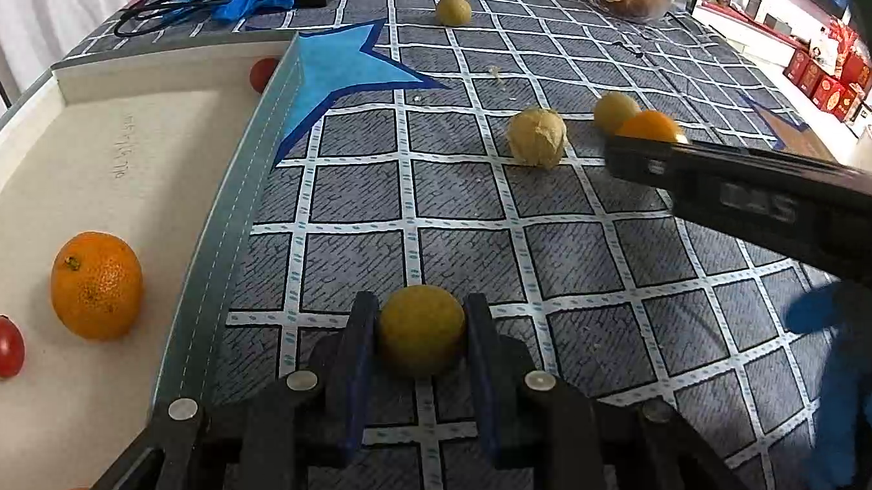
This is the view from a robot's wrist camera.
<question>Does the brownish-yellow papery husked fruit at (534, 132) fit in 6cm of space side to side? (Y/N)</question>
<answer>Y.</answer>
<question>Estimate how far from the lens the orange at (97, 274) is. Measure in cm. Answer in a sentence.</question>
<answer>From where the picture was taken, the orange at (97, 274) is about 9.4cm away.</answer>
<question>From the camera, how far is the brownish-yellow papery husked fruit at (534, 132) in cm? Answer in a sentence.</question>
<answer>Looking through the camera, the brownish-yellow papery husked fruit at (534, 132) is about 16.8cm away.</answer>
